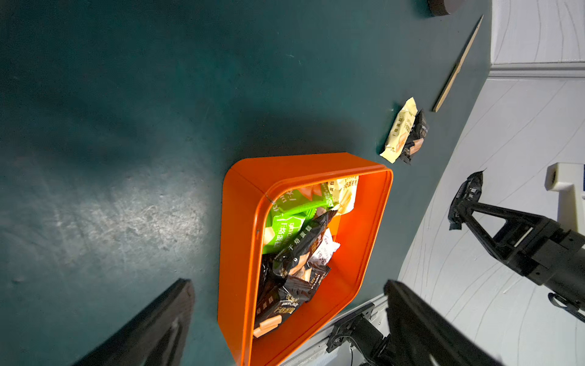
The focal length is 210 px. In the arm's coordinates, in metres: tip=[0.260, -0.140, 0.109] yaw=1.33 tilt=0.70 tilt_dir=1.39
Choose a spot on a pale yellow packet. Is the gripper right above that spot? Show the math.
Pale yellow packet: pixel (405, 118)
Spot straight below the gripper: (211, 204)
Error right in the picture: about 0.290 m
Error up in the picture: about 0.033 m
Picture right, in the arm's axes = (cos(yaw), sin(yaw)) = (cos(1.33), sin(1.33)) = (0.238, 0.971)
Picture up, in the arm's axes = (-sin(yaw), cos(yaw)) = (-0.971, 0.238)
Move = error right * picture right + error up * picture up = 0.290 * (0.238, 0.971) + 0.033 * (-0.971, 0.238) = (0.037, 0.289) m
Goal = tip + move = (0.260, -0.140) + (0.037, 0.289) = (0.297, 0.149) m
Length of the move = sqrt(0.037^2 + 0.289^2) = 0.291 m
Lined up (within 0.02 m)? 0.291 >= 0.02, so no
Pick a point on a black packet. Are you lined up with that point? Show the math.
Black packet: pixel (419, 132)
Spot straight below the gripper: (211, 204)
Error right in the picture: about 0.345 m
Error up in the picture: about 0.007 m
Picture right, in the arm's axes = (cos(yaw), sin(yaw)) = (cos(1.33), sin(1.33)) = (0.238, 0.971)
Picture up, in the arm's axes = (-sin(yaw), cos(yaw)) = (-0.971, 0.238)
Move = error right * picture right + error up * picture up = 0.345 * (0.238, 0.971) + 0.007 * (-0.971, 0.238) = (0.075, 0.337) m
Goal = tip + move = (0.260, -0.140) + (0.075, 0.337) = (0.335, 0.197) m
Length of the move = sqrt(0.075^2 + 0.337^2) = 0.345 m
Lined up (within 0.02 m)? 0.345 >= 0.02, so no
